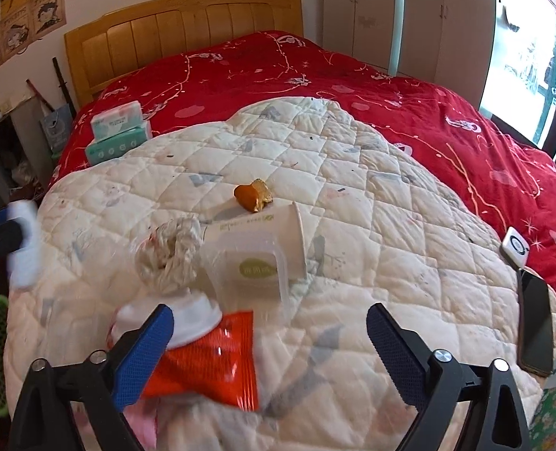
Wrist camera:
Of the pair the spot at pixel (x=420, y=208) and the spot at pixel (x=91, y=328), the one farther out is the spot at pixel (x=420, y=208).
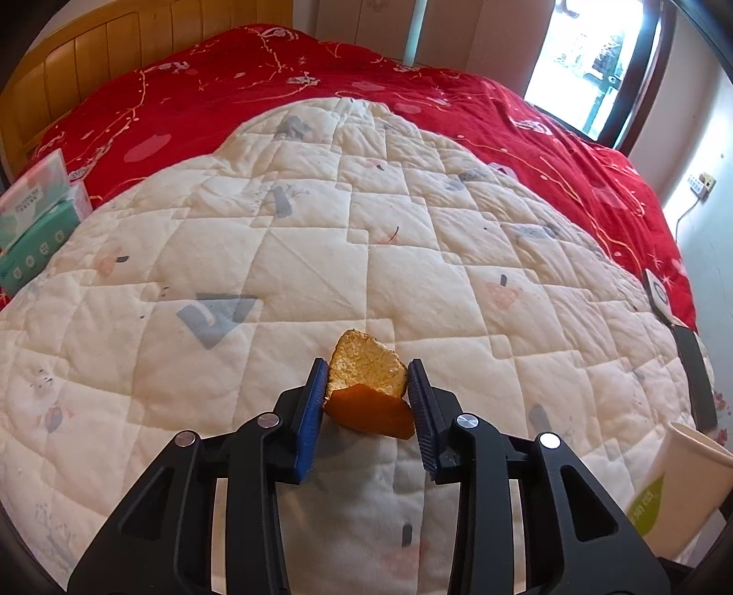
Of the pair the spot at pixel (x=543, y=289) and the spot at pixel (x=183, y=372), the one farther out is the spot at pixel (x=543, y=289).
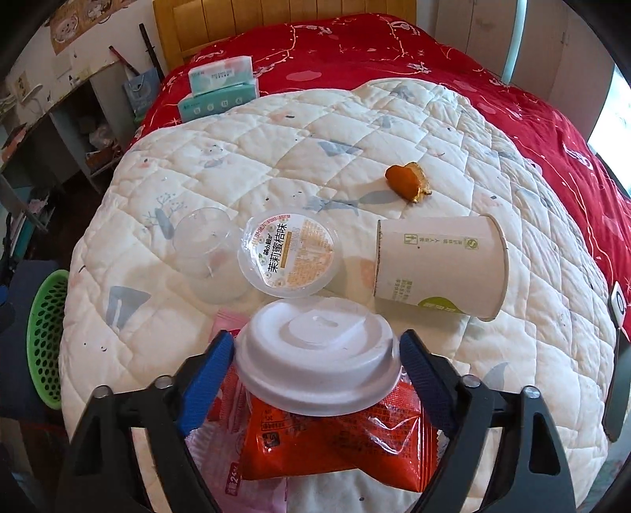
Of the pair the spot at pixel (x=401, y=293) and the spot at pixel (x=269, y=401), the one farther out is the spot at pixel (x=401, y=293).
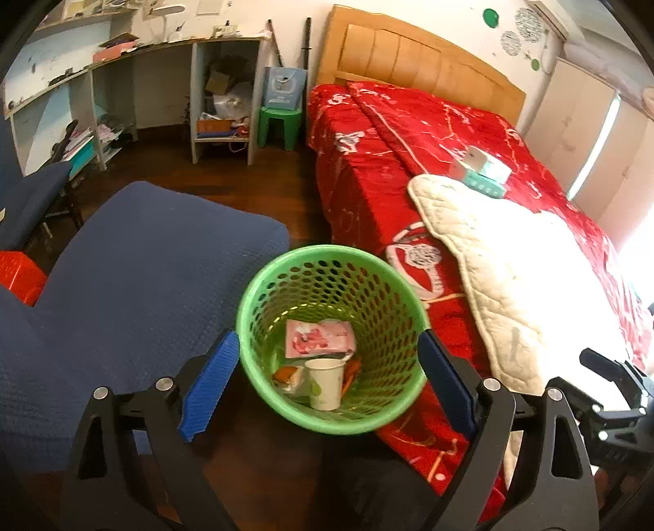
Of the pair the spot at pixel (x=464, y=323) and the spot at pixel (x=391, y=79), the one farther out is the spot at pixel (x=391, y=79).
